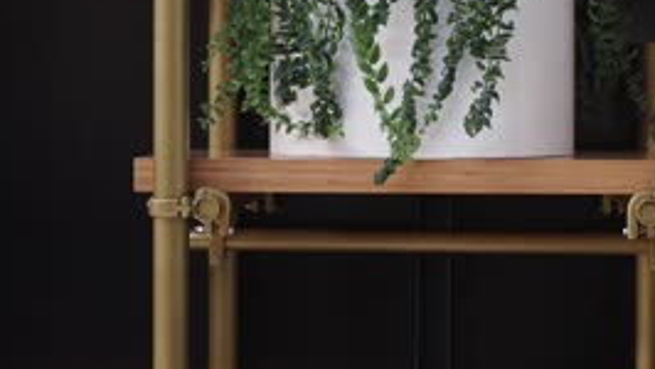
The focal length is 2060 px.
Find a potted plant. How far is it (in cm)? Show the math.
Pixel: (402, 18)
Edges: (230, 1), (572, 35)
Apparent size = sqrt((572 - 230)**2 + (35 - 1)**2) = 344 px
Actual size ~ 36.7 cm
Distance = focal length * actual size / apparent size = 2060 * 36.7 / 344 = 219.8 cm
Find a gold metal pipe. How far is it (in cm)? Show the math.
Pixel: (432, 244)
Edges: (190, 239), (648, 244)
Apparent size = sqrt((648 - 190)**2 + (244 - 239)**2) = 458 px
Actual size ~ 56.3 cm
Distance = focal length * actual size / apparent size = 2060 * 56.3 / 458 = 253.2 cm
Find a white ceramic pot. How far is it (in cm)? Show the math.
Pixel: (520, 87)
Edges: (274, 156), (572, 40)
Apparent size = sqrt((572 - 274)**2 + (156 - 40)**2) = 320 px
Actual size ~ 34.6 cm
Distance = focal length * actual size / apparent size = 2060 * 34.6 / 320 = 222.7 cm
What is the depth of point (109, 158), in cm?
274.2
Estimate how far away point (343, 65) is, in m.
2.208
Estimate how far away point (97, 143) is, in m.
2.741
